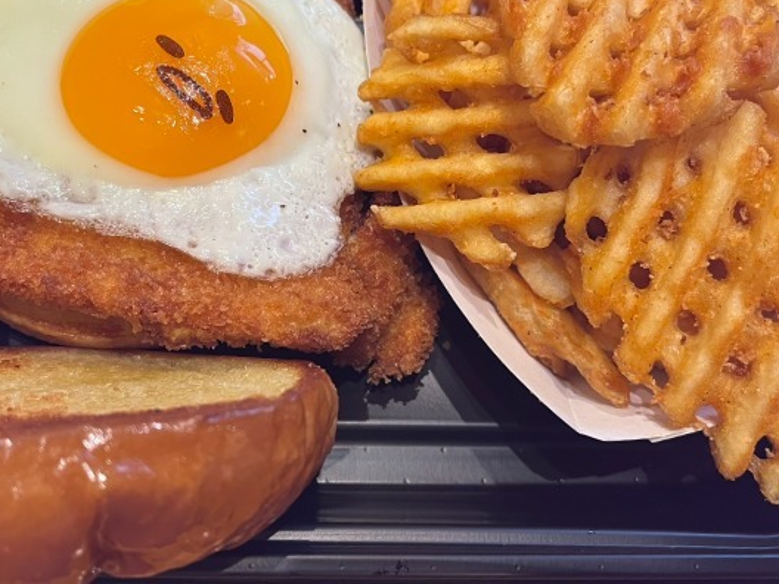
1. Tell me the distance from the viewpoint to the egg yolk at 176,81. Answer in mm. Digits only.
212
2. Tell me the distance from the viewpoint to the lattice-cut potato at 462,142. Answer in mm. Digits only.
202
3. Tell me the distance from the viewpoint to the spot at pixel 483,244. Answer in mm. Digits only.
198
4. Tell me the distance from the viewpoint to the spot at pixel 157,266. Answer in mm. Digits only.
214
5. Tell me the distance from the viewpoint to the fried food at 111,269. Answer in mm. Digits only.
212
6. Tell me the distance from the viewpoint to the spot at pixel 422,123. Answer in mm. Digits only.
201
